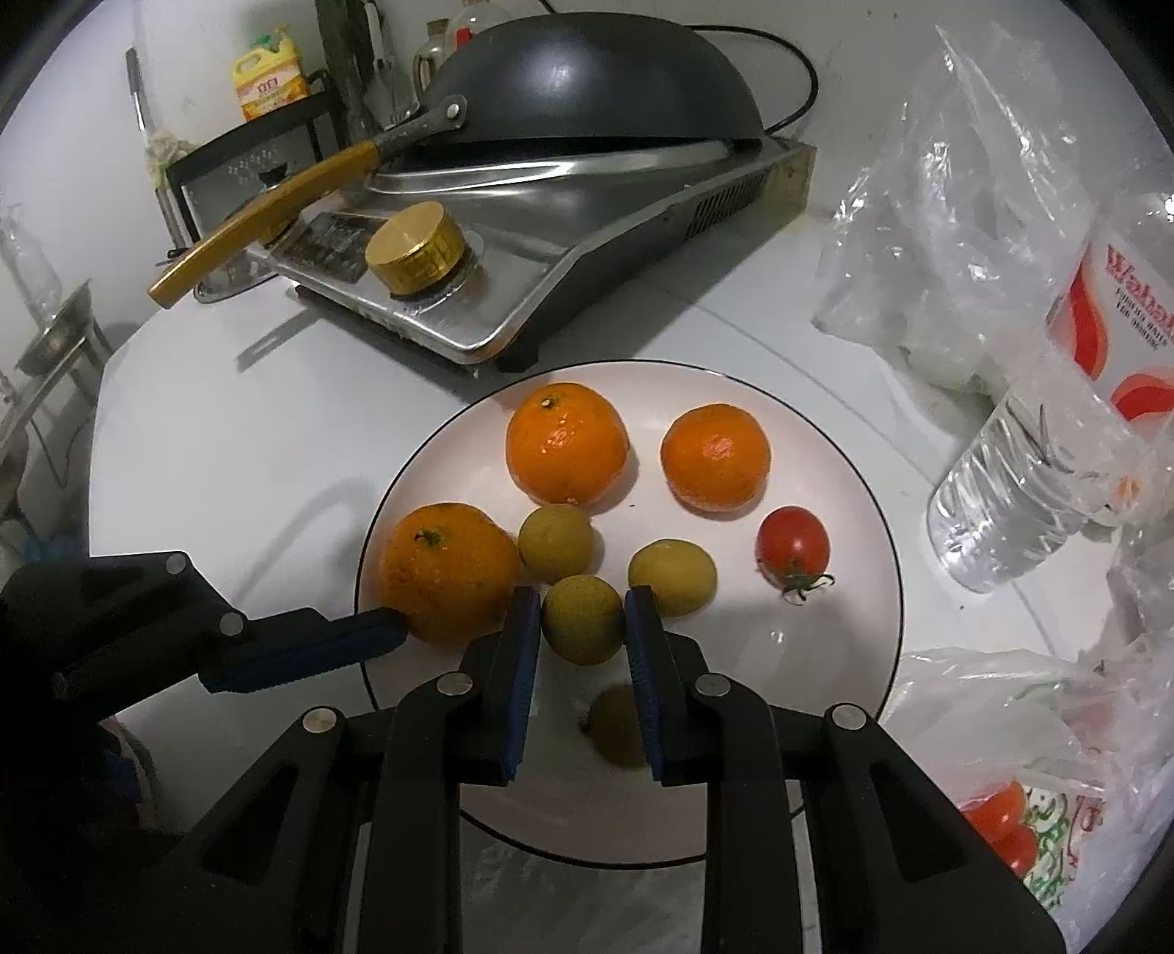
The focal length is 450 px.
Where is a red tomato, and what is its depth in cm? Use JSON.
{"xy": [792, 548], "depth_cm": 13.0}
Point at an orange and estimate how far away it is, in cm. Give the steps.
Pixel: (564, 439)
Endpoints: (505, 440), (628, 447)
Apparent size = √((628 − 505)² + (447 − 440)²) = 123 px
Actual size ≈ 4.2 cm
Depth = focal length × actual size ÷ apparent size = 450 × 4.2 ÷ 123 = 15.4 cm
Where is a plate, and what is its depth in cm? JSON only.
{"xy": [821, 654], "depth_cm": 12.3}
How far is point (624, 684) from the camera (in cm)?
13.1
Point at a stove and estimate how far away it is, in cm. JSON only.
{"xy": [556, 230], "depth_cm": 16.6}
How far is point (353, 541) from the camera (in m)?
0.174
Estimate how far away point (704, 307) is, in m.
0.257
